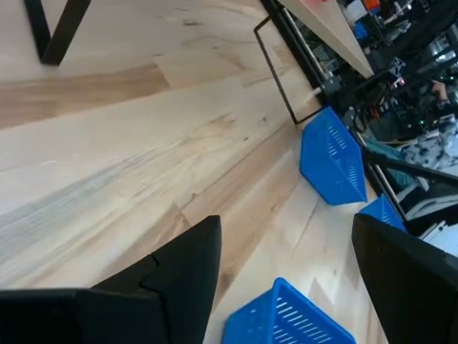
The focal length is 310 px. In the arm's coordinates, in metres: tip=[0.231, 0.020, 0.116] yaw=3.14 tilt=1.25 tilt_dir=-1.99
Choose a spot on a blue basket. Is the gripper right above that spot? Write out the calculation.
Blue basket: at (311, 328)
Where the gripper would land: (92, 305)
Error right in the image ≈ 0.166 m
Error up in the image ≈ 0.013 m (as if seen from straight overhead; perspective puts the point's pixel below the landing spot)
Image right, in the arm's axes = (cos(yaw), sin(yaw)) = (cos(3.14), sin(3.14)) = (-1.000, 0.002)
Image up, in the arm's axes = (-sin(yaw), cos(yaw)) = (-0.002, -1.000)
Move = error right × image right + error up × image up = 0.166 × (-1.000, 0.002) + 0.013 × (-0.002, -1.000) = (-0.166, -0.013) m
New position = tip + move = (0.231, 0.020) + (-0.166, -0.013) = (0.065, 0.007) m
Distance to move = √((-0.166)² + (-0.013)²) = 0.167 m
Lined up (within 0.02 m)? 0.167 ≥ 0.02, so no
